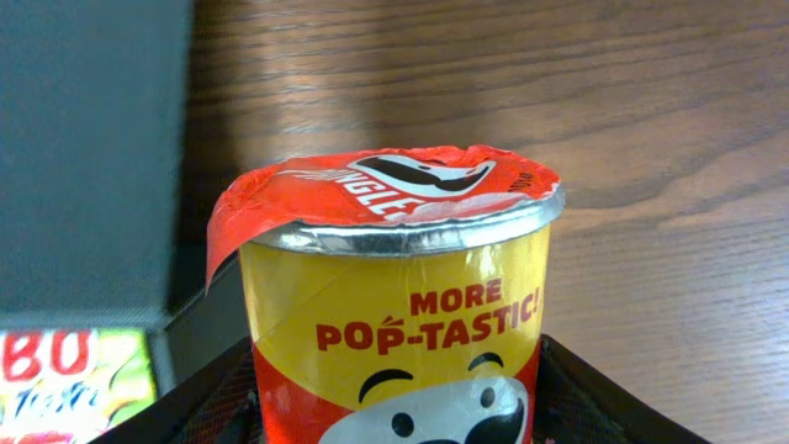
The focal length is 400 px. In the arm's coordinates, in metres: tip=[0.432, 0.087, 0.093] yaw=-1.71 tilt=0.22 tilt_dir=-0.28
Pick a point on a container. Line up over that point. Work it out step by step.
Container: at (390, 238)
Where the gripper would land: (385, 248)
Offset right in the image ~ 0.000 m
Offset up in the image ~ 0.039 m
Image right, in the arm's axes = (cos(yaw), sin(yaw)) = (cos(-1.71), sin(-1.71)) = (-0.139, -0.990)
Image up, in the arm's axes = (-sin(yaw), cos(yaw)) = (0.990, -0.139)
Move = offset right * image right + offset up * image up = 0.000 * (-0.139, -0.990) + 0.039 * (0.990, -0.139) = (0.039, -0.005) m
Goal = tip + move = (0.432, 0.087) + (0.039, -0.005) = (0.471, 0.082) m
Length of the move = sqrt(0.039**2 + (-0.005)**2) = 0.039 m
Lined up already (within 0.02 m)? 0.039 >= 0.02, so no
